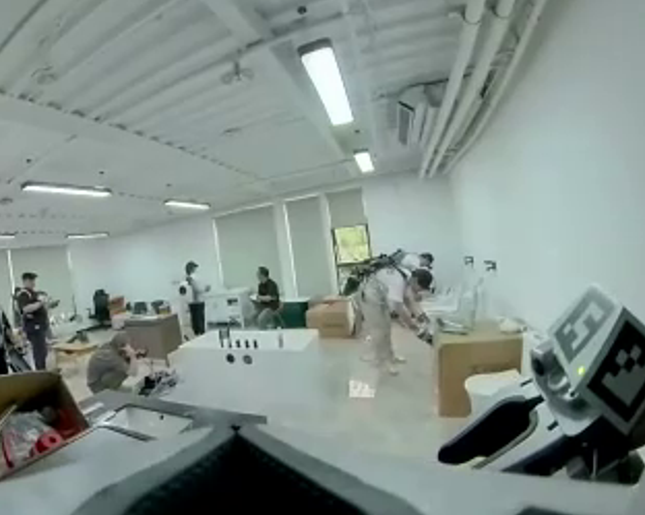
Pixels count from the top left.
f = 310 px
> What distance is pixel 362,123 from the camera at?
approx. 367.3 cm
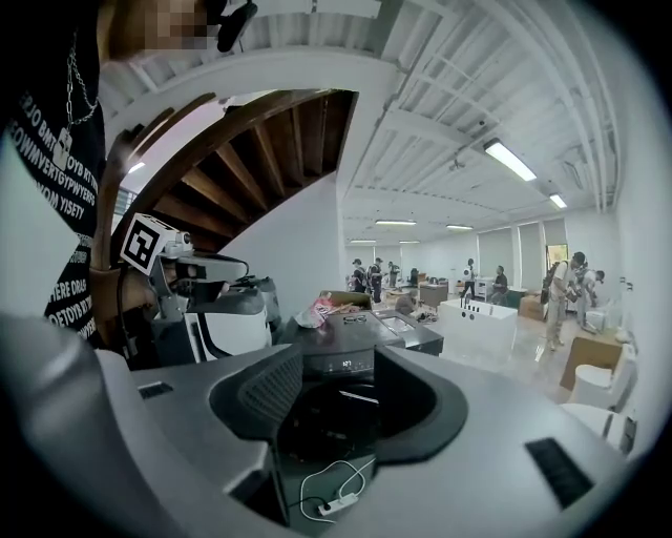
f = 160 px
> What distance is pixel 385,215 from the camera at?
approx. 440.4 cm
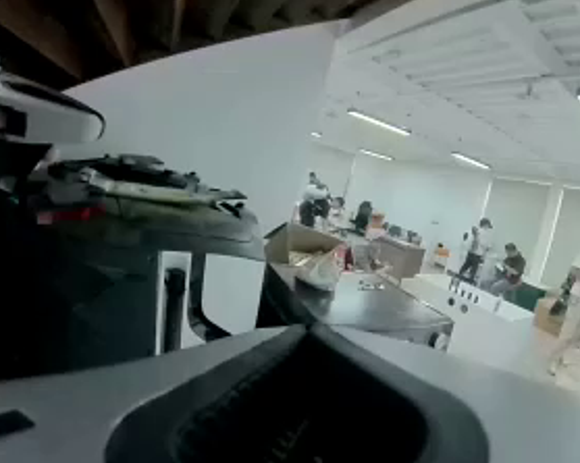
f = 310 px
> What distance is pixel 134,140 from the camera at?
approx. 179.9 cm
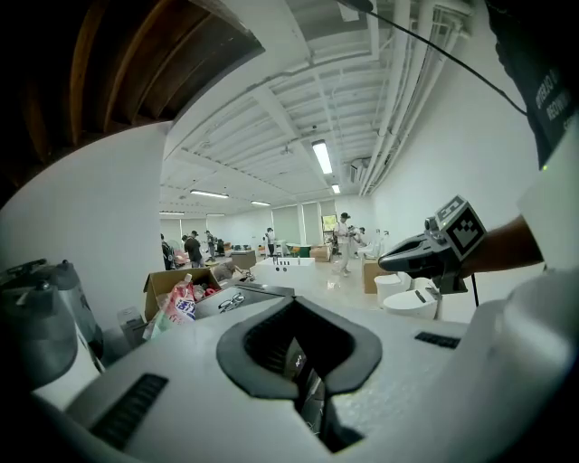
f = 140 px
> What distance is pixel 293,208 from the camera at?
approx. 543.8 cm
